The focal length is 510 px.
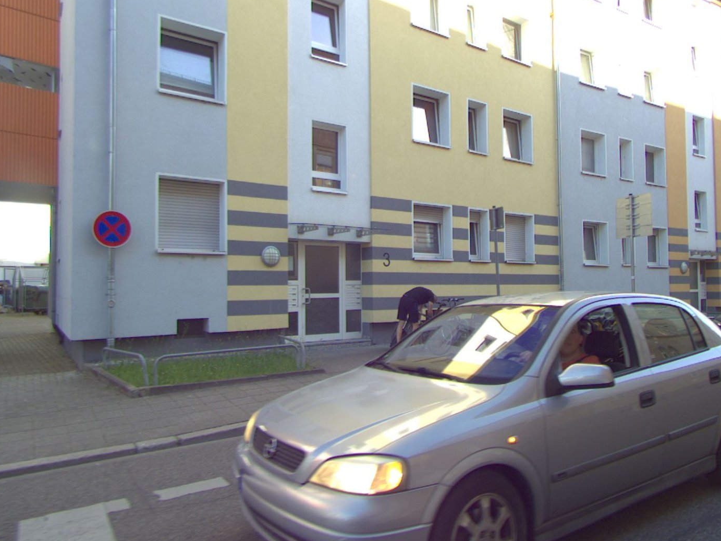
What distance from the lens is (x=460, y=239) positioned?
519 inches

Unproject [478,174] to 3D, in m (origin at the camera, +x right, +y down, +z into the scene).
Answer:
(3.13, -2.46, 13.60)

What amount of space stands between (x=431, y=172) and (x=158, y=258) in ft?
22.2

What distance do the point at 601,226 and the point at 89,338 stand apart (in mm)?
14907

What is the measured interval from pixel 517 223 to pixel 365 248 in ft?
18.1

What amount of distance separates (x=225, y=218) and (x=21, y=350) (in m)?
5.19

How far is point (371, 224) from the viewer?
35.9 ft

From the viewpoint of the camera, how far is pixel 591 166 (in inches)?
661

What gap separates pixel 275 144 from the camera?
10389 mm

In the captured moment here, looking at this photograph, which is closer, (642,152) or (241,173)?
(241,173)

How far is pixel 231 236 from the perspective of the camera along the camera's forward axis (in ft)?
32.3

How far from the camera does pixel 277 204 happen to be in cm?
1039

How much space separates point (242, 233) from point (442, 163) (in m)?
5.56

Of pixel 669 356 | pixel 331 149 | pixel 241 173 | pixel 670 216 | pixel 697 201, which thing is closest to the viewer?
pixel 669 356

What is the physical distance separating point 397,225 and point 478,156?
11.1 feet

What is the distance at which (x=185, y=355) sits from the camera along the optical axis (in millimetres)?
8902

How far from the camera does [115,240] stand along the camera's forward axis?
8.61 metres

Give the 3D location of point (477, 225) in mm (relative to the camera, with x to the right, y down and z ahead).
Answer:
(3168, -1183, 13889)

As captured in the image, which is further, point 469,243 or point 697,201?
point 697,201

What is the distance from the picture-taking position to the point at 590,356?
13.6 ft

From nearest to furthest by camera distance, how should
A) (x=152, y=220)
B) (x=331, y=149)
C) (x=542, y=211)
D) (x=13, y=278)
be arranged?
(x=152, y=220), (x=331, y=149), (x=542, y=211), (x=13, y=278)

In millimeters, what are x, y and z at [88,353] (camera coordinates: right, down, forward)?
(-4512, 1324, 8575)
